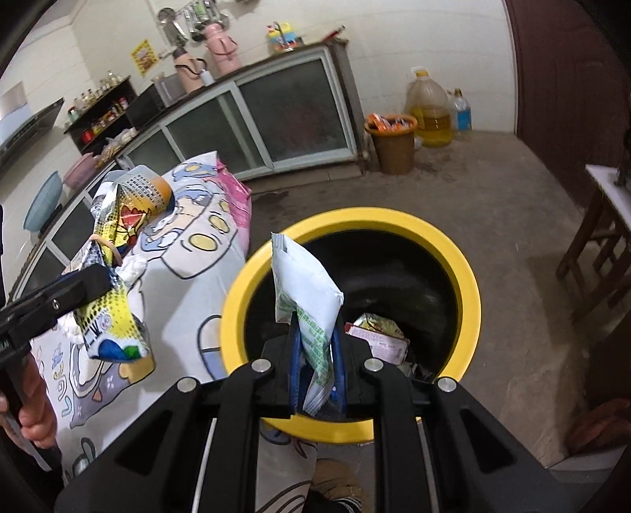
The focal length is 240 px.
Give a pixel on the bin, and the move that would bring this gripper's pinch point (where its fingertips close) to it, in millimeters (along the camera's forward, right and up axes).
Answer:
(469, 284), offset (67, 146, 10)

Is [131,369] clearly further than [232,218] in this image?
No

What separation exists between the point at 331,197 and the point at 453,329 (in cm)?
105.2

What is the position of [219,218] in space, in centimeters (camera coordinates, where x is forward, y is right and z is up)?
(43.3, -18.2, 7.3)

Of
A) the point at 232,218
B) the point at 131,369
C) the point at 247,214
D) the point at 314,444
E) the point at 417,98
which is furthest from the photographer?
the point at 417,98

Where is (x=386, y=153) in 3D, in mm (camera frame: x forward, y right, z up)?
(1090, 350, 508)

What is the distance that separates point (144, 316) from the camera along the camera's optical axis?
0.755 ft

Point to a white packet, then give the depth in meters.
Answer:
(304, 284), 0.116 meters

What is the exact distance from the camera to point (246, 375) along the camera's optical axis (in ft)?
0.238

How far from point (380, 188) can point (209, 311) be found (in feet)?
3.471

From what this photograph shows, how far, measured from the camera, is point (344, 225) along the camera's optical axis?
0.314 metres

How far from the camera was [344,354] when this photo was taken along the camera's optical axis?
0.086 metres

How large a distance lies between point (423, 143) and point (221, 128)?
118.8 centimetres

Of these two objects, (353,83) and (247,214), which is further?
(353,83)

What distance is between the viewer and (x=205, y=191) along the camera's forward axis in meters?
0.474

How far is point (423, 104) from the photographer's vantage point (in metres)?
1.114

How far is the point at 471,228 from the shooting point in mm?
807

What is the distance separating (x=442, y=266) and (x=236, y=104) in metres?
1.206

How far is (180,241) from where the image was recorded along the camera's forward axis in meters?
0.325
